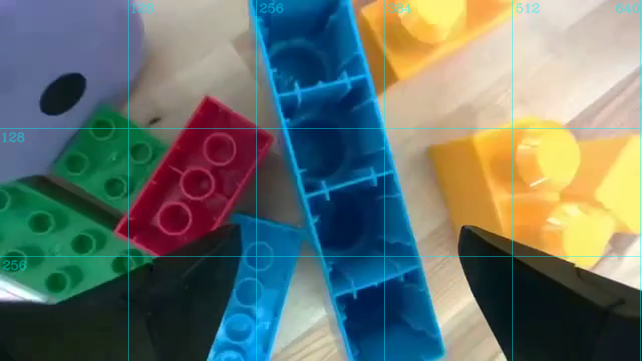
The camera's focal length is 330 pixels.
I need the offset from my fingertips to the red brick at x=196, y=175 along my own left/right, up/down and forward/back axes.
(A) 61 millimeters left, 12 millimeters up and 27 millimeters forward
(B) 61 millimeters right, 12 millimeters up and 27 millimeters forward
(A)
